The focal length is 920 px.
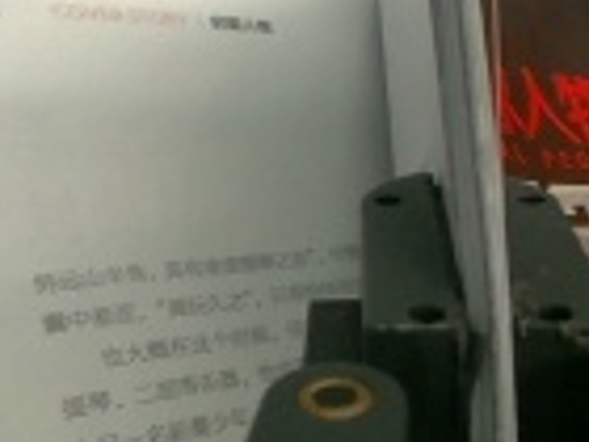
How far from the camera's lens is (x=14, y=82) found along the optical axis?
0.140 m

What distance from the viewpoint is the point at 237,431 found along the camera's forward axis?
12.9 cm

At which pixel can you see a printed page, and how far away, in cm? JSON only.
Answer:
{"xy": [124, 229], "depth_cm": 13.7}

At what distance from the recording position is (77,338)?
4.95 inches

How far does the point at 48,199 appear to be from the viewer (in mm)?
134

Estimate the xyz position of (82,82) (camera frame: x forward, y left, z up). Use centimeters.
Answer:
(14.6, 3.3, 2.2)

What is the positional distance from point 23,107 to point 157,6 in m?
0.034

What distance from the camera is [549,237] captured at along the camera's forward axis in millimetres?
93

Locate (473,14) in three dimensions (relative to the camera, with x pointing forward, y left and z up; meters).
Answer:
(0.078, -0.016, 0.018)

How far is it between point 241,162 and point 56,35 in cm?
3.5

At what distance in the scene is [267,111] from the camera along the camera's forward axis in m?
0.160

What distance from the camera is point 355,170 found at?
0.163 m

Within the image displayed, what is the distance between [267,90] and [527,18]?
7.4 cm

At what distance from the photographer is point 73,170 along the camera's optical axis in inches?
5.42
